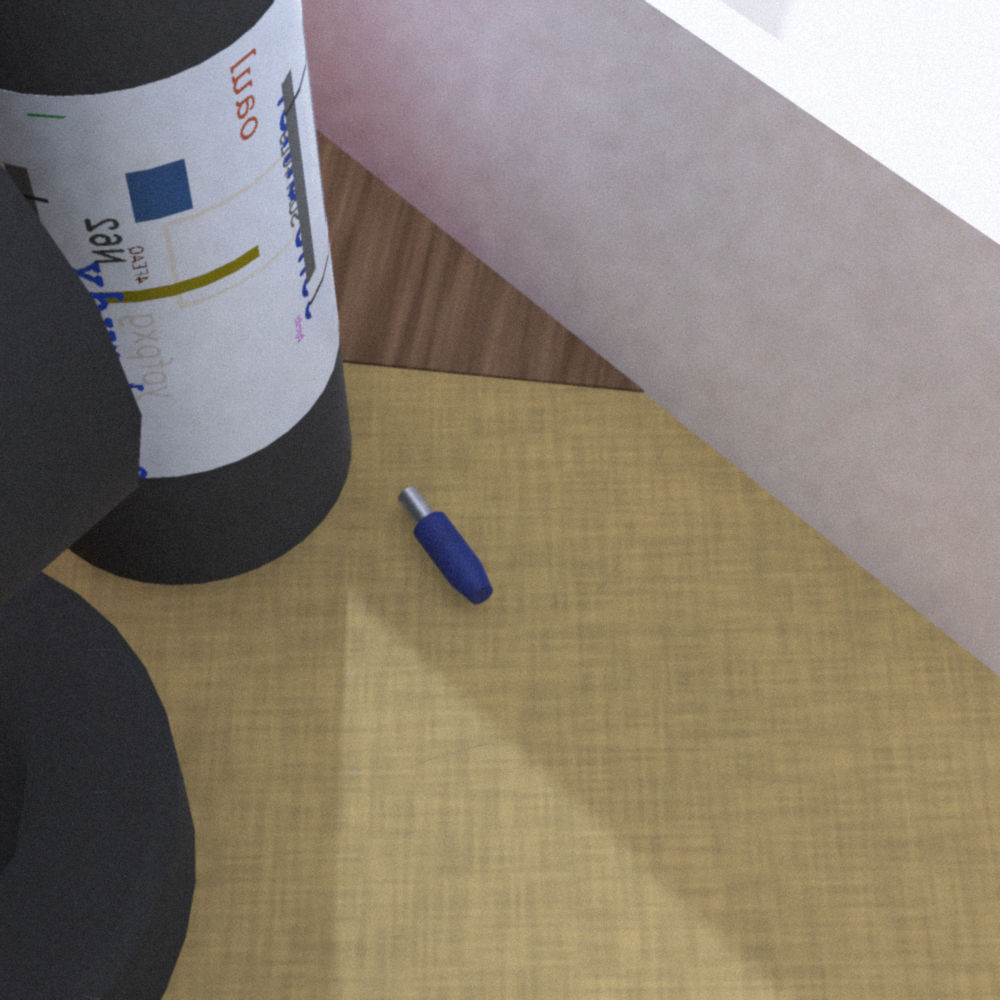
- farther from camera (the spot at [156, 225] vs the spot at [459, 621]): spot at [459, 621]
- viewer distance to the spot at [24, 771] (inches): 18.4
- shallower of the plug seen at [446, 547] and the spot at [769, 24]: plug seen at [446, 547]
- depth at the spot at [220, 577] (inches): 21.2
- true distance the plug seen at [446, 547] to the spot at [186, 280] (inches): 4.0
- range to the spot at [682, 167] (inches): 19.7
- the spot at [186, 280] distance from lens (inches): 18.1
